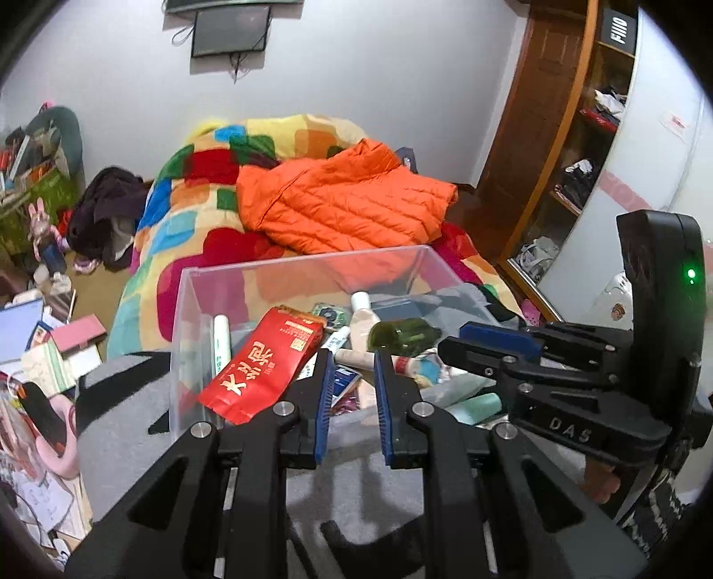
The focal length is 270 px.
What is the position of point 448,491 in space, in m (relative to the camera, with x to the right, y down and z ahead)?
(0.020, 0.045, 0.045)

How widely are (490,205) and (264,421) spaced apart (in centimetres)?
253.0

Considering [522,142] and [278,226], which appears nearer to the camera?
[278,226]

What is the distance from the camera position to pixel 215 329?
0.238 meters

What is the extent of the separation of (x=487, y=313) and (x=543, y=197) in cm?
136.2

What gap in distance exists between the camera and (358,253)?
0.268 m

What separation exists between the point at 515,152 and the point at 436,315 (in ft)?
7.170

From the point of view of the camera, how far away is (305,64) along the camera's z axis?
3.781ft

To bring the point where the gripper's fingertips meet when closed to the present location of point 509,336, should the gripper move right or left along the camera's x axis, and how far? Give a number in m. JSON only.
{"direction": "right", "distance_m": 0.098}

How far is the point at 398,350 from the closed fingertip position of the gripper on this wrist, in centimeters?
9.3

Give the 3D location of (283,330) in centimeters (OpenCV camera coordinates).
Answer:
(-6.6, 3.8, 23.7)

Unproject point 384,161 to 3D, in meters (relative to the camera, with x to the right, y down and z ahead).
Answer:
(0.072, -0.324, 0.650)

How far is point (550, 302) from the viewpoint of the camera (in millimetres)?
1227

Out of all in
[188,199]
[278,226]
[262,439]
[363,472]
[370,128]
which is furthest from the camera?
[370,128]

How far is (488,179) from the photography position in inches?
83.34

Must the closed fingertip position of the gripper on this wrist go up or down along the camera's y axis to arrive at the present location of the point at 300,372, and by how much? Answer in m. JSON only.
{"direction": "down", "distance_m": 0.038}

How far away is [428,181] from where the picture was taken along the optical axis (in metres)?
0.589

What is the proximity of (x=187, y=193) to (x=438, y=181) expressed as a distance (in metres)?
0.612

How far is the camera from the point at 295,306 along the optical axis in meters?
0.279

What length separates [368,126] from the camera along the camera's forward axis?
1615 mm

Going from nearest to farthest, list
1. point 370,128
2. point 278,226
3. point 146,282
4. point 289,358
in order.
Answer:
point 289,358, point 146,282, point 278,226, point 370,128

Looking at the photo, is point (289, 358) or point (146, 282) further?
point (146, 282)

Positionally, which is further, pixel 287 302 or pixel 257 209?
pixel 257 209

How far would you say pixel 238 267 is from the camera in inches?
8.87

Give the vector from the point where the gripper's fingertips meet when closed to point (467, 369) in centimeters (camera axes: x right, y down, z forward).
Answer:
(6.4, 1.2, 1.4)

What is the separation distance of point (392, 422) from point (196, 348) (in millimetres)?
192

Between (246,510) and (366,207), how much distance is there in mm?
531
